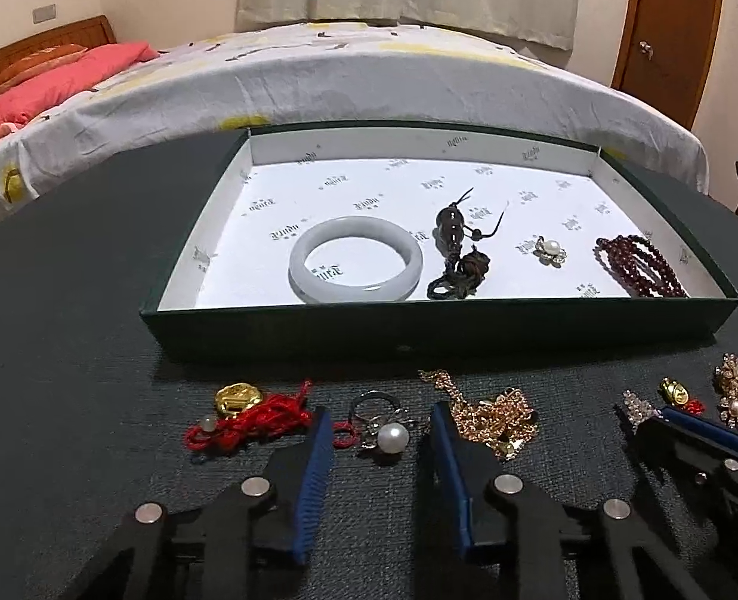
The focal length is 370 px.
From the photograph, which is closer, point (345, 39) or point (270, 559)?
point (270, 559)

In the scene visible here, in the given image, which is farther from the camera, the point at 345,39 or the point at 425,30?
the point at 425,30

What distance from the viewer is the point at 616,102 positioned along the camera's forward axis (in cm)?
42.1

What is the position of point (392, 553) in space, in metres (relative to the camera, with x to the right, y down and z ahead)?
(0.007, 0.083, 0.098)

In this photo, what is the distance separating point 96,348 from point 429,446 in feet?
0.58

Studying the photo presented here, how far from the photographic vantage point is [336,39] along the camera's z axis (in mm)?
658

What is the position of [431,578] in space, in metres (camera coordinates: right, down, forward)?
(0.019, 0.090, 0.092)

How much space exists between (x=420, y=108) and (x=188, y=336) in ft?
1.46

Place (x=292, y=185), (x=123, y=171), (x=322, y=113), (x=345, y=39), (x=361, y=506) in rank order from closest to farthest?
(x=361, y=506) < (x=292, y=185) < (x=123, y=171) < (x=322, y=113) < (x=345, y=39)

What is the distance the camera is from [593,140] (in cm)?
46.0

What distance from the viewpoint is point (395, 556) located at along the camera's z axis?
0.10 m

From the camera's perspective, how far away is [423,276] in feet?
0.62

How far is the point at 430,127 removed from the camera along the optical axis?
0.924ft

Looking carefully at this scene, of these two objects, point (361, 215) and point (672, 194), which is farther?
point (672, 194)

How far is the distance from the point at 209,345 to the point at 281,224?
0.357 feet

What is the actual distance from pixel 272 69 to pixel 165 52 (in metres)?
1.50

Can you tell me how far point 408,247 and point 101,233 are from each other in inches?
9.87

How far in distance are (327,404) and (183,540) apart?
8.4 cm

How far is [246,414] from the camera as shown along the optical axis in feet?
0.40

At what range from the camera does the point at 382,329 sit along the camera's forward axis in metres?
0.14

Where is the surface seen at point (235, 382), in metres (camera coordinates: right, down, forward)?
(-0.057, 0.034, 0.145)

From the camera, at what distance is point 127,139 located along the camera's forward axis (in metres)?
0.45

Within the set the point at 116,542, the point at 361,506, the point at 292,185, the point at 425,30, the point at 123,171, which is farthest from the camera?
the point at 425,30
